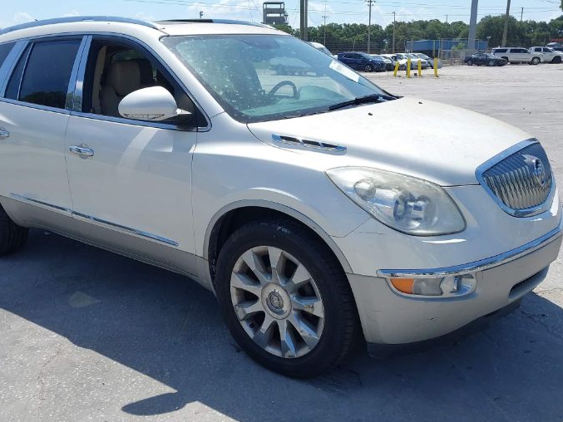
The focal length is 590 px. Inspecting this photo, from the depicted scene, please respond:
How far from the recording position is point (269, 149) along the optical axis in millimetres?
2936

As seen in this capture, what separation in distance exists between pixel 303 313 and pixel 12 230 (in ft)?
9.71

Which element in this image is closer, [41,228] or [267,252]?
[267,252]

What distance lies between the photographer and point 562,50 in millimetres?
57496

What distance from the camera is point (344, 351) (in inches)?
112

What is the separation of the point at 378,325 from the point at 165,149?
1.51 metres

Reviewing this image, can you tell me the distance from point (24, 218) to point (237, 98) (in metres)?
2.15

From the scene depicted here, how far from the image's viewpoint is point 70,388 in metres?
3.07

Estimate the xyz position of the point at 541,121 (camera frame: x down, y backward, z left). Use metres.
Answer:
(-1.79, -12.06, -5.20)

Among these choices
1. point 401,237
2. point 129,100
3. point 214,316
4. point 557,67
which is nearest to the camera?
point 401,237

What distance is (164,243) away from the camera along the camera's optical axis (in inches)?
135

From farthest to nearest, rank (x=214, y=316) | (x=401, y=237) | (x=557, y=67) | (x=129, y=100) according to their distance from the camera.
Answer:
(x=557, y=67)
(x=214, y=316)
(x=129, y=100)
(x=401, y=237)

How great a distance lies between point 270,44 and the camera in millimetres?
4082

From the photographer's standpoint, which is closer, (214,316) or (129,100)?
(129,100)

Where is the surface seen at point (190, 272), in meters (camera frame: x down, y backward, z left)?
(0.35, -3.42, 0.53)

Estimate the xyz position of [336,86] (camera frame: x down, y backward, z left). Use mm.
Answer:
(-818, -3917, -360)

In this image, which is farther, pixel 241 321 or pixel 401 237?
pixel 241 321

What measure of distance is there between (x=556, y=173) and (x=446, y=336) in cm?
528

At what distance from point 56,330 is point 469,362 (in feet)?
8.10

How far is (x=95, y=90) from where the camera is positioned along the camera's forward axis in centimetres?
385

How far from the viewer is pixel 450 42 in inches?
2846

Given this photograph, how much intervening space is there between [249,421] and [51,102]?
8.44 ft

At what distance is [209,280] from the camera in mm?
3332
